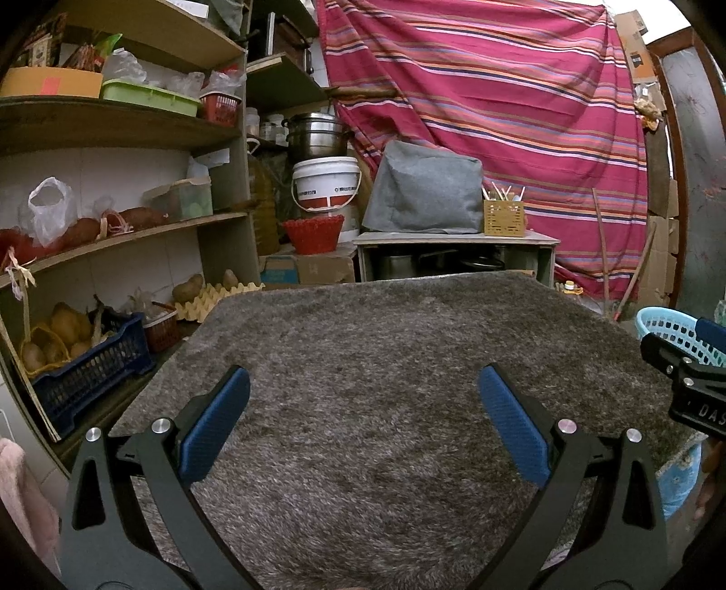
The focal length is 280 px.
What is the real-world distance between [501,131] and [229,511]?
153.8 cm

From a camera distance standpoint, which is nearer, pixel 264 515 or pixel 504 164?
pixel 264 515

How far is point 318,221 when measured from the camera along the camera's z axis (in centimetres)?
95.8

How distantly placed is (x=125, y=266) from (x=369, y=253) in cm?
86.6

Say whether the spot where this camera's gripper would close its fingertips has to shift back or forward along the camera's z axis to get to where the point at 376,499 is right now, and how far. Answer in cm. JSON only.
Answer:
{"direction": "forward", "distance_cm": 2.9}

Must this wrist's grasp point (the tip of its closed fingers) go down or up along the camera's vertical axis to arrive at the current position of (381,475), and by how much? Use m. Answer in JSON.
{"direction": "down", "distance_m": 0.109}

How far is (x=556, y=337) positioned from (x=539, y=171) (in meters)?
1.181

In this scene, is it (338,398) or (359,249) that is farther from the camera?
(359,249)

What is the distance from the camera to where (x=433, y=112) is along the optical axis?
1.123 m

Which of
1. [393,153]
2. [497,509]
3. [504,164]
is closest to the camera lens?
[497,509]

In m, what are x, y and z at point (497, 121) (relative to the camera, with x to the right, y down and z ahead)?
(0.660, -0.821, 1.078)

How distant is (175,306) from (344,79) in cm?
132.1

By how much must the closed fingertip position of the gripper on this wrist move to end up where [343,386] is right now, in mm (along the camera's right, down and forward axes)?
(-22, 74, 172)

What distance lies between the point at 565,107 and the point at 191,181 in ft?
5.584

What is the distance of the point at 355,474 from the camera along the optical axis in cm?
18.6

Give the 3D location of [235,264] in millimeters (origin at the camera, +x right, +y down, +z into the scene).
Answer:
(-466, -90, 950)

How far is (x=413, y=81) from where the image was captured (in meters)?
1.074

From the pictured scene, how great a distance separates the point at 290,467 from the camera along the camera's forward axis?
0.637ft

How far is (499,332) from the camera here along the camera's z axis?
0.377 metres

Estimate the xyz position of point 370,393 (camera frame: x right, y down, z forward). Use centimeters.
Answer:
(0.8, 11.1, 28.5)

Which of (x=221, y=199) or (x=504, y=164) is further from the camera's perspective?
(x=504, y=164)

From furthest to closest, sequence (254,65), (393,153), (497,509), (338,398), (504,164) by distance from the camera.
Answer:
(504,164) → (393,153) → (254,65) → (338,398) → (497,509)

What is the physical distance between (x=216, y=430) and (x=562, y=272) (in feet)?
5.344

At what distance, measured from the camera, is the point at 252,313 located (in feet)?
1.689

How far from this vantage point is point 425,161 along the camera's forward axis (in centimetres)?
97.9

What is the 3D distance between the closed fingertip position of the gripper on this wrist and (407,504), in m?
0.122

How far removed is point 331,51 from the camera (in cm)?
109.4
